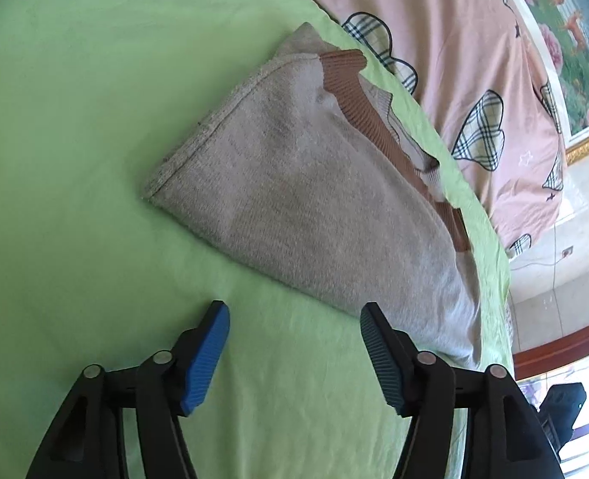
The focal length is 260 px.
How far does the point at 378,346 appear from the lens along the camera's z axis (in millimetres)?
89

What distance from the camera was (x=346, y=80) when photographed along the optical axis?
244 millimetres

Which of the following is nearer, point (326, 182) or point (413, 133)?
point (326, 182)

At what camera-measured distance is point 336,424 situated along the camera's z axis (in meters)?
0.12

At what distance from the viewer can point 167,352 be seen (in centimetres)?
7.1

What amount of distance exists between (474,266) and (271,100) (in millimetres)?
413

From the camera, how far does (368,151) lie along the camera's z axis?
0.21m

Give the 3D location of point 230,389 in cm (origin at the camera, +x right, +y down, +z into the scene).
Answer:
(-2.7, 6.3, 9.6)

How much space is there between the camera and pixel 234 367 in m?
0.10

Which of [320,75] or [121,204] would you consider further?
[320,75]

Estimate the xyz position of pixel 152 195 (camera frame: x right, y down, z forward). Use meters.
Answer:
(-0.060, -0.018, 0.099)

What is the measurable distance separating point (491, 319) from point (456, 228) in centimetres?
26.1

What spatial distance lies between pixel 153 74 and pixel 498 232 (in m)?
0.96

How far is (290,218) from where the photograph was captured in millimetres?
142

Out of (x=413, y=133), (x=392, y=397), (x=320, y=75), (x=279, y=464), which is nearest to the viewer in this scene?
(x=392, y=397)

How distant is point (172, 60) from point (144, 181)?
0.310 ft

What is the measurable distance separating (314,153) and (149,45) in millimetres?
138

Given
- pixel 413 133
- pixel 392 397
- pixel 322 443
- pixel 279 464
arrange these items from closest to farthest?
pixel 392 397, pixel 279 464, pixel 322 443, pixel 413 133

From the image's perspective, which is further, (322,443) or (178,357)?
(322,443)

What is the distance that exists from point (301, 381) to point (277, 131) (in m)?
0.14

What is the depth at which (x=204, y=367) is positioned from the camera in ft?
0.25

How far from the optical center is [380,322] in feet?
0.31

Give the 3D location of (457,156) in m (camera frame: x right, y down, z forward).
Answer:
(0.398, -0.203, 0.532)
